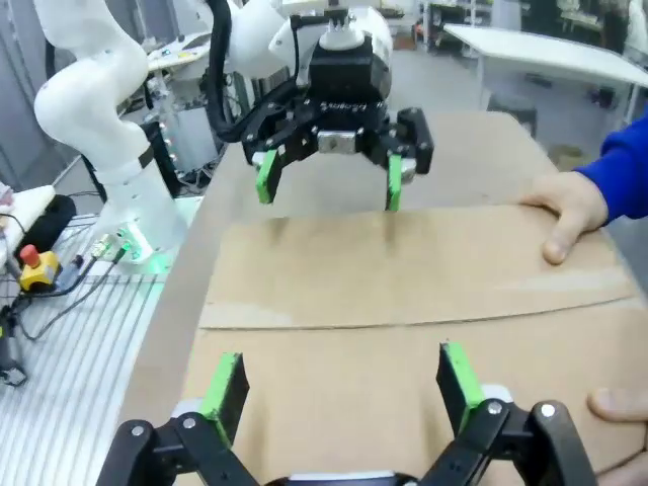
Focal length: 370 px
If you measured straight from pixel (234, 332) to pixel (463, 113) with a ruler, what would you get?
The estimated distance from pixel (463, 113) to pixel (234, 332) is 67 centimetres.
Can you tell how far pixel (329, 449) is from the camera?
From the lens, pixel (329, 449) is about 18 centimetres away.
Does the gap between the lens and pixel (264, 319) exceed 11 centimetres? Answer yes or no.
Yes.
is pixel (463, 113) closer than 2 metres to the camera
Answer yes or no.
Yes.
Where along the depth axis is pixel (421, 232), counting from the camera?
From where the picture was taken, pixel (421, 232) is about 29 centimetres away.
